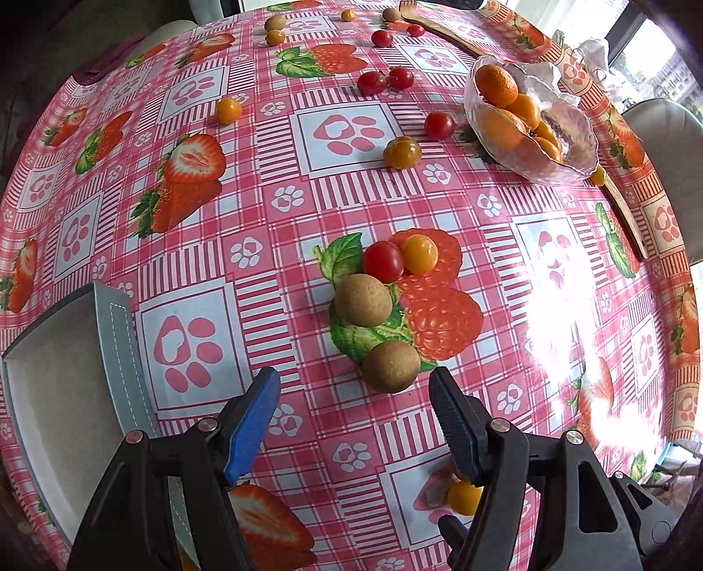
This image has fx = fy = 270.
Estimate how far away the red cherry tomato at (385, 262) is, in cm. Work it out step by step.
Real span: about 2.2 cm
Edges: (364, 251), (403, 271)
Apparent span = sqrt((403 - 364)^2 + (271 - 251)^2) = 44 px
Distance from the camera = focal length * real span / apparent span = 270 * 2.2 / 44 = 13.5 cm
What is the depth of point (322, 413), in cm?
13.0
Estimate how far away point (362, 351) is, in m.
0.14
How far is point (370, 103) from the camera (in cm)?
17.2
